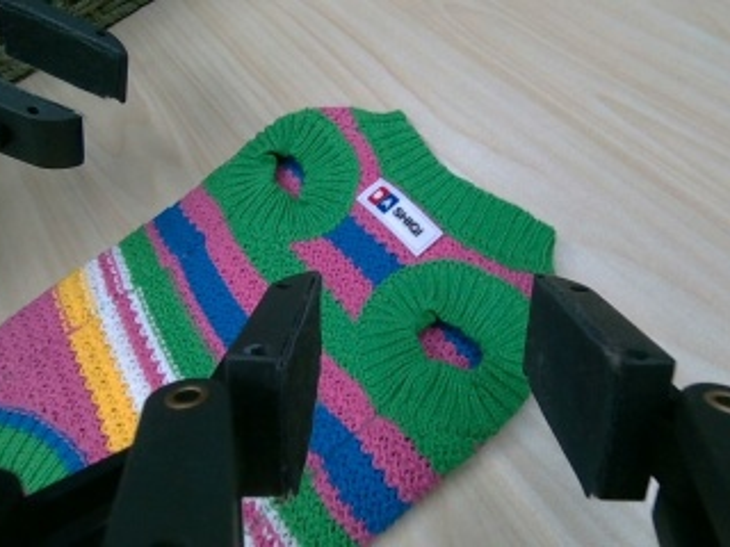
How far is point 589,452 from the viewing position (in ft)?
0.251

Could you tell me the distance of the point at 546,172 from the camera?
0.673ft

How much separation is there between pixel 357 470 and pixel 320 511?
0.055ft

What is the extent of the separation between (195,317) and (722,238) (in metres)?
0.202

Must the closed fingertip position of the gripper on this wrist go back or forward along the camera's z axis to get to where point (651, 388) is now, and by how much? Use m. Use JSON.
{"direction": "back", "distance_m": 0.044}

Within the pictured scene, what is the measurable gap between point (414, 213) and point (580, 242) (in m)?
0.065

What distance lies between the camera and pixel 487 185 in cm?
20.8

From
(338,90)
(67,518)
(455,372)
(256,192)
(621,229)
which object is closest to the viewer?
(67,518)

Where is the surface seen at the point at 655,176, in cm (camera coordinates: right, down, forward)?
(11.6, -3.9, 19.4)

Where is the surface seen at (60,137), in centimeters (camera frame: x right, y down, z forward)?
(-9.8, -4.4, 16.0)

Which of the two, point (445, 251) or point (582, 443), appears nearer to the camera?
point (582, 443)

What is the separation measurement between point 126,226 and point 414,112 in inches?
5.77

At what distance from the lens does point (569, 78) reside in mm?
224

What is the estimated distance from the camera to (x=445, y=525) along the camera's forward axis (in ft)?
0.511

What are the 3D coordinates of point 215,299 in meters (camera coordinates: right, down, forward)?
(-0.060, 0.010, 0.200)

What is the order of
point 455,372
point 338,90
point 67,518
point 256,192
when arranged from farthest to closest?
point 338,90, point 256,192, point 455,372, point 67,518

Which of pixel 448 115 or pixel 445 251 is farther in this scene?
pixel 448 115

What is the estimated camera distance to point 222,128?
0.832 feet

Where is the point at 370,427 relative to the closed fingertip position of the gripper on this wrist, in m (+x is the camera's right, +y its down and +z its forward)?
(-0.009, 0.044, 0.051)

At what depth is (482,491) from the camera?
0.158 m

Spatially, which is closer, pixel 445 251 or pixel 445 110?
pixel 445 251

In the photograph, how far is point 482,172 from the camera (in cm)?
21.1

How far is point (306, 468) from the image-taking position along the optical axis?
0.163 metres

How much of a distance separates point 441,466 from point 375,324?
53 millimetres

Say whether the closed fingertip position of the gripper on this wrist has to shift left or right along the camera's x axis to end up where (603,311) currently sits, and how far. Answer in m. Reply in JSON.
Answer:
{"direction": "right", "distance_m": 0.029}

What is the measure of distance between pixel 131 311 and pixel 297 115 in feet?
0.371

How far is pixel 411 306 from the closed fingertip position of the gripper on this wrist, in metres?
0.070
